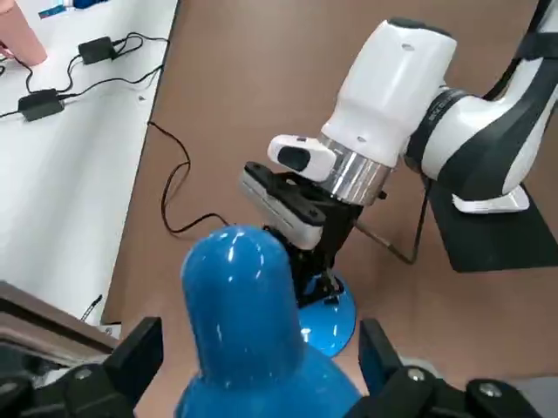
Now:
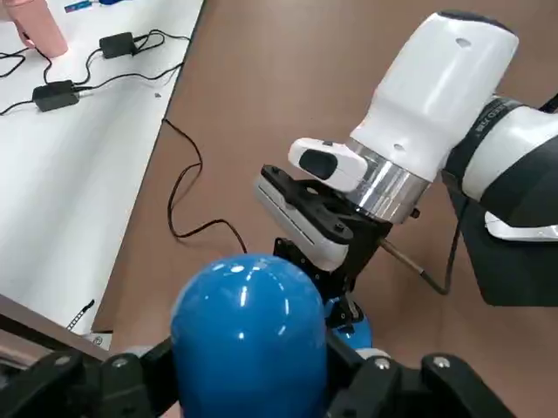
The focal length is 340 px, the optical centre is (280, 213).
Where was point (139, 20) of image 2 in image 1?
[116, 23]
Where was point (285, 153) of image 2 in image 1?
[265, 150]
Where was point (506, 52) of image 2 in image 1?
[447, 54]
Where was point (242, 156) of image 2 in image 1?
[227, 152]
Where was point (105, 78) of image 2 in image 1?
[88, 84]
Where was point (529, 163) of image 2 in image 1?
[473, 145]
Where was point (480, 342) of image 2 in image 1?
[450, 305]
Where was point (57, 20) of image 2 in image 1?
[33, 27]
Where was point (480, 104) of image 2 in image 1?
[428, 99]
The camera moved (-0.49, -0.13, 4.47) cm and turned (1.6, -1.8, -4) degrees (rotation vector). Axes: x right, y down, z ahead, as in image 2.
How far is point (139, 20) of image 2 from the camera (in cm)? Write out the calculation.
In image 1: (116, 23)
Lens distortion: small
With the camera's turn undone = (116, 23) rotated by (-1.6, 1.8, 4) degrees = (144, 28)
Parallax in y = 28 - 20 = 8 px, too small to triangulate
Depth by eye ≈ 100.4 cm
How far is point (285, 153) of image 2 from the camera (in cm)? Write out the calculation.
In image 1: (265, 150)
Lens distortion: small
With the camera's turn undone = (265, 150) rotated by (-1.6, 1.8, 4) degrees = (280, 159)
Parallax in y = 159 - 153 = 6 px, too small to triangulate
Depth by eye ≈ 62.2 cm
